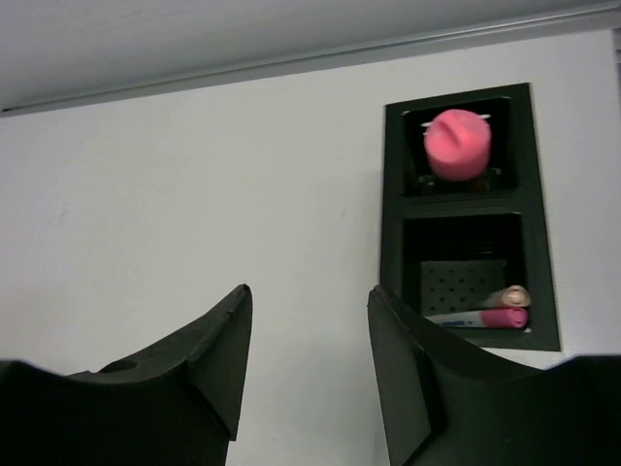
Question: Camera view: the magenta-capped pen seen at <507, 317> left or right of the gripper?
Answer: right

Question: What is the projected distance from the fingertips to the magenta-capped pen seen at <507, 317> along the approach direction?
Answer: around 3.0 cm

